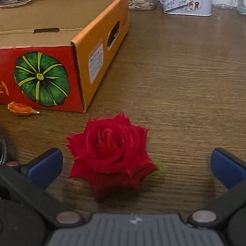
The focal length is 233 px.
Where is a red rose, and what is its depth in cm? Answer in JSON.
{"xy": [110, 153], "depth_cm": 13.8}
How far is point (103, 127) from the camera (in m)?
0.15
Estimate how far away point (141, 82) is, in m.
0.25
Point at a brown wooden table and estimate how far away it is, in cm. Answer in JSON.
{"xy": [216, 78], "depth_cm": 25.7}
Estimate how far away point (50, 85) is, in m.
0.20
